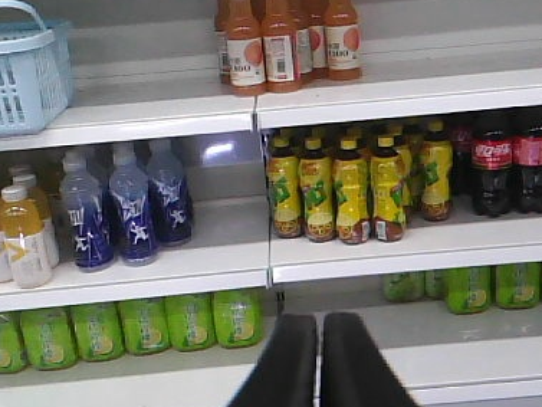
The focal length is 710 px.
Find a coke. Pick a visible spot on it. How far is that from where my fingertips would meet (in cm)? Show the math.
Where the fingertips would meet: at (318, 363), depth ≈ 12.0 cm
Coke: at (490, 137), depth ≈ 137.6 cm
Forward = object depth - fingertip depth = 137.6 - 12.0 = 125.6 cm
Right of the fingertips ≈ 33.3 cm
Down from the fingertips ≈ -12.3 cm
Straight-line distance = √(forward² + right² + down²) = √(125.6² + 33.3² + (-12.3)²) = 130.5 cm
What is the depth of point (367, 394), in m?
0.089
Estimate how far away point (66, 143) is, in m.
1.196
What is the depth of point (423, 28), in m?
1.510
